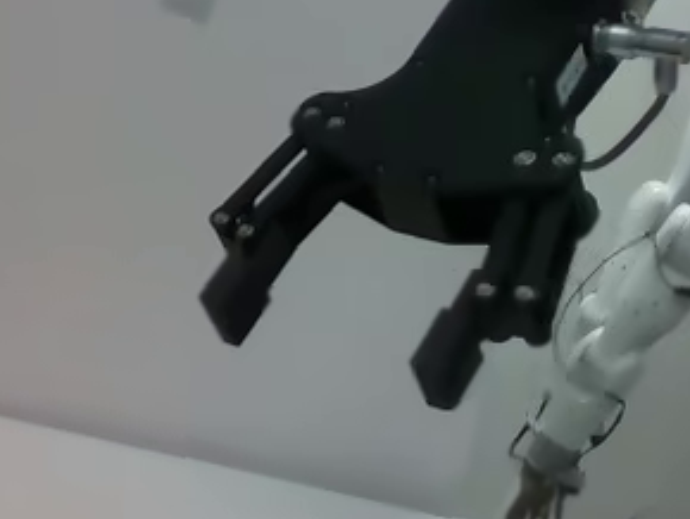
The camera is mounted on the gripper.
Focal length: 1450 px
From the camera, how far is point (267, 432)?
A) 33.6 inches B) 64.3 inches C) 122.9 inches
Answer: A) 33.6 inches
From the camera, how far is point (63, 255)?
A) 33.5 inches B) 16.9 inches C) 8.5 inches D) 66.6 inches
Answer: A) 33.5 inches
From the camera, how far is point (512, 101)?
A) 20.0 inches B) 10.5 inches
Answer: A) 20.0 inches
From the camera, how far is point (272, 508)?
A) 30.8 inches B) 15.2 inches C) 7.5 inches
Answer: A) 30.8 inches
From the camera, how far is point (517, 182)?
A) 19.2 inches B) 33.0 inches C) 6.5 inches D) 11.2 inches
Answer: A) 19.2 inches
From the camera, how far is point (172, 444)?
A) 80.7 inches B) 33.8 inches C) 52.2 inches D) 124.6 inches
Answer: B) 33.8 inches
